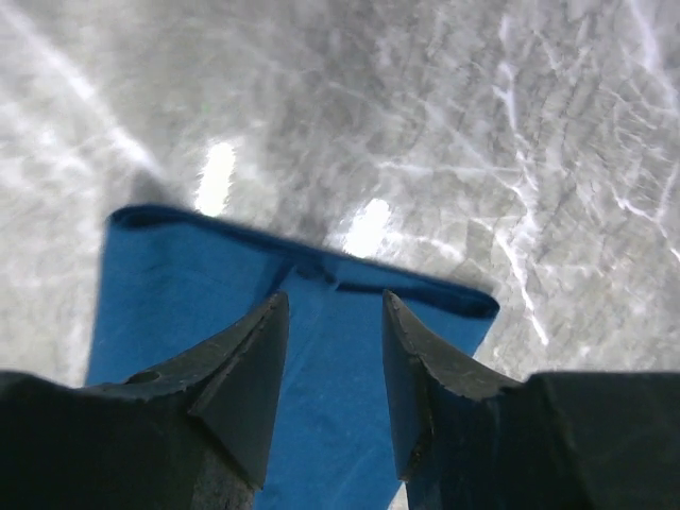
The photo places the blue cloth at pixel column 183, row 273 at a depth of 187mm.
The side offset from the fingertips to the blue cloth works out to 69mm to the left.
